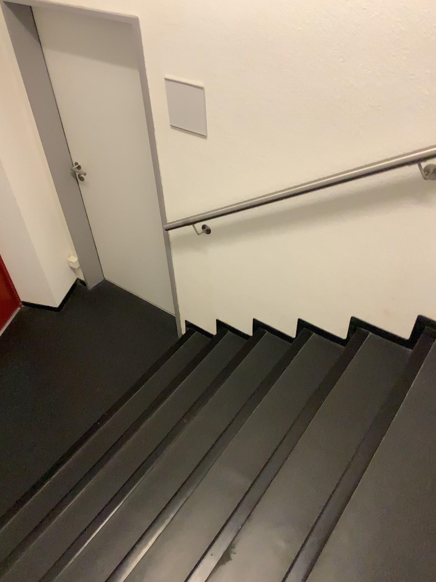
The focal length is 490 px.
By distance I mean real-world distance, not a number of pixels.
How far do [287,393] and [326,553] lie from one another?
2.87 ft

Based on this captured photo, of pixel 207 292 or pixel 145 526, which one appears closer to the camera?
pixel 145 526

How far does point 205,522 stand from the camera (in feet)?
5.97

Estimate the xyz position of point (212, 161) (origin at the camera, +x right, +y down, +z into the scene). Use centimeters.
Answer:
(-3, -60, 224)

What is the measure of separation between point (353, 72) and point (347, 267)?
32.2 inches

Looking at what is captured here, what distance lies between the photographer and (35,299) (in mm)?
3597

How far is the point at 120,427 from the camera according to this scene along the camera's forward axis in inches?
105

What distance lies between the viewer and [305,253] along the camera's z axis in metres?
2.23

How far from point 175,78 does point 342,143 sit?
2.61ft

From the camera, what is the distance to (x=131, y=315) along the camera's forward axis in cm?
357

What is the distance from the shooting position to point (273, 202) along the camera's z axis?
215cm

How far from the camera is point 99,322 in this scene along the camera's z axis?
11.6 feet

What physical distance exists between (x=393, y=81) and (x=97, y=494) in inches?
80.3

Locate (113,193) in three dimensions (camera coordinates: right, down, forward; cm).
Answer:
(-67, -62, 311)

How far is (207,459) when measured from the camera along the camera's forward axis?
2014mm

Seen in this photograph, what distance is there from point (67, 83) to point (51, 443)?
206 centimetres

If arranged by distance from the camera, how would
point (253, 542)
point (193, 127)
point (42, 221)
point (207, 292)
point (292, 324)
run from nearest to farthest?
point (253, 542), point (193, 127), point (292, 324), point (207, 292), point (42, 221)

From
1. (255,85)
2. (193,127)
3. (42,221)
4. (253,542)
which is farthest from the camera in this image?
(42,221)

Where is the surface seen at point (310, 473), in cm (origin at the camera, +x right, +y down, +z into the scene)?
(34, 66, 178)

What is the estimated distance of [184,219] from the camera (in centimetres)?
259

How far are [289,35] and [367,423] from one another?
1.40 meters

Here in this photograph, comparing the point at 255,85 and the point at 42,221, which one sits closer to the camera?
the point at 255,85

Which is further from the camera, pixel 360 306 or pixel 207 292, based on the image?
pixel 207 292
